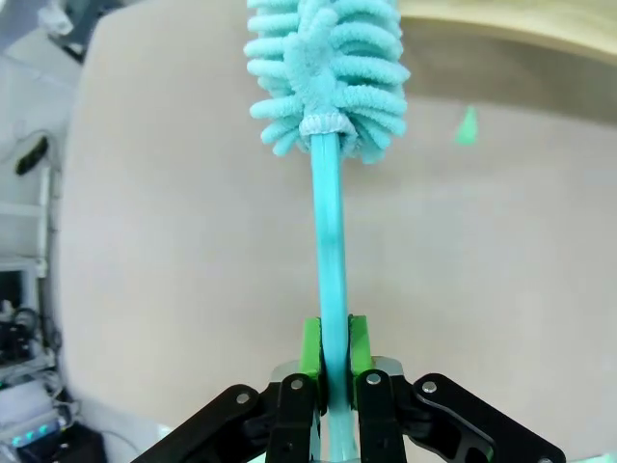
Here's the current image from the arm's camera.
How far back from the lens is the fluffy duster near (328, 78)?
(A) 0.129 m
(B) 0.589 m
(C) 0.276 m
A
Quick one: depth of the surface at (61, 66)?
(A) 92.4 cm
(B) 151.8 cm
B
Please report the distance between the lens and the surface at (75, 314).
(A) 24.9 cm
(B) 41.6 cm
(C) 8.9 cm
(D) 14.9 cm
B
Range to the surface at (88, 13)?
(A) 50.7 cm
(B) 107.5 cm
B
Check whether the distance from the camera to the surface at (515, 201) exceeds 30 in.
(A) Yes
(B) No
B
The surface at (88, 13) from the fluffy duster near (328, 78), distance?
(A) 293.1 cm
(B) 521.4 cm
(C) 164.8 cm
C
